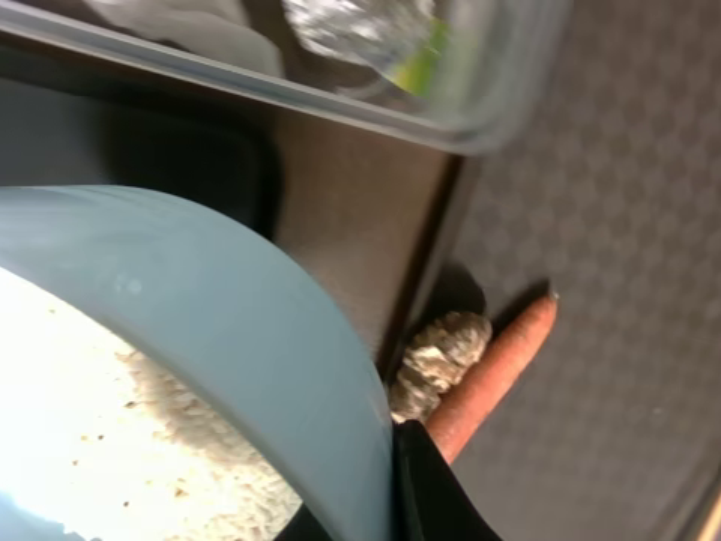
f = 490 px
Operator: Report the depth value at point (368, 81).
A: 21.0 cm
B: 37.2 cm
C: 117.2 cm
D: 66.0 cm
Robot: A
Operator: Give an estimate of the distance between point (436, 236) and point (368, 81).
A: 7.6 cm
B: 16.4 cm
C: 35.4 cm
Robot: A
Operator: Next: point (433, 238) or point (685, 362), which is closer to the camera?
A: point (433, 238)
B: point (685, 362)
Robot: A
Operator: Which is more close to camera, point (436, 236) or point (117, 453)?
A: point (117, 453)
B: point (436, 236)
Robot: A
